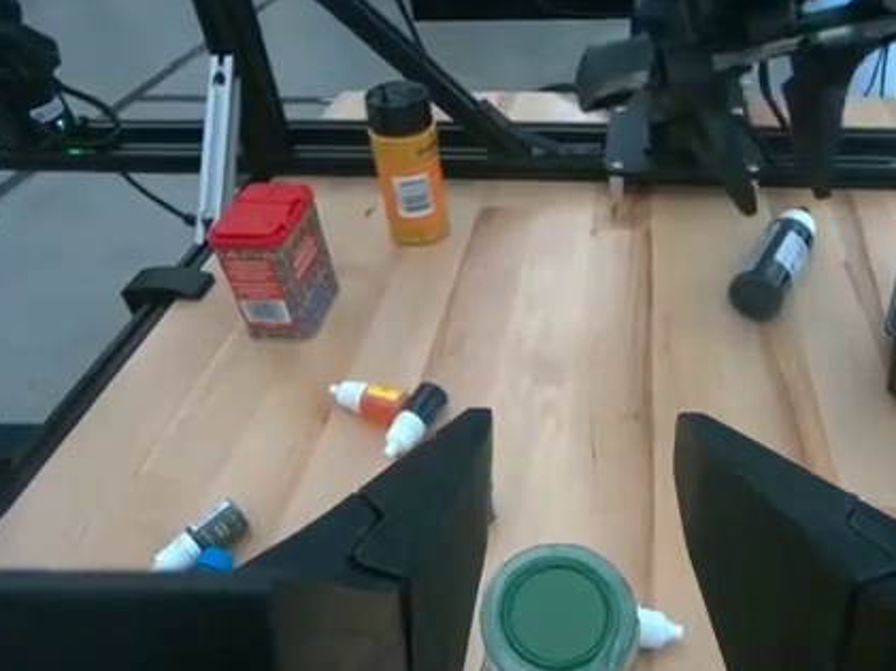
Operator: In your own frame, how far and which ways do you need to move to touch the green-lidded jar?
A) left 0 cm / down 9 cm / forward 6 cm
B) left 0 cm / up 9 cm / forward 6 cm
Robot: A
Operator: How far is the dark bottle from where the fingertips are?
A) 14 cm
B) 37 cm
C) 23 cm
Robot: B
